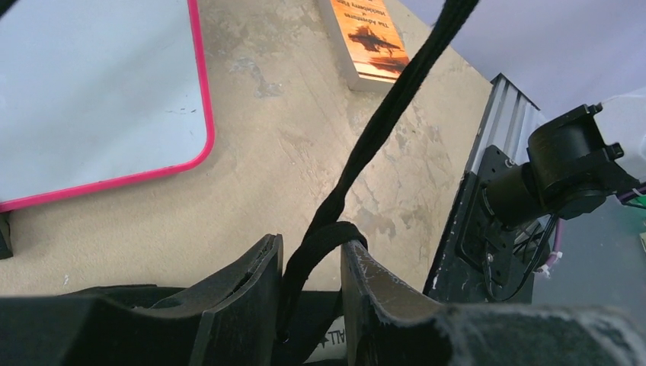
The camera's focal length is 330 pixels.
### The spot at <474, 188>: more than 0.93 metres from the lens or not?
1: Yes
2: No
2

### The spot at <510, 163>: more than 0.9 metres from the lens or not?
1: Yes
2: No
2

### The spot at <581, 165>: more than 0.4 metres from the lens or not?
1: No
2: Yes
1

### The spot at <119, 29>: more than 0.09 metres from the lens or not?
1: Yes
2: No
1

### The spot at <154, 248>: more than 0.1 metres from the lens or not?
1: No
2: Yes
2

### The spot at <545, 157>: more than 0.2 metres from the lens or not?
1: Yes
2: No
1

### Tell me the distance from the viewpoint to the spot at <55, 232>.
1: 0.210 metres
2: 0.102 metres
1

### Could you work out the distance between the spot at <154, 248> and the spot at <545, 157>?
1: 0.163 metres
2: 0.357 metres
2

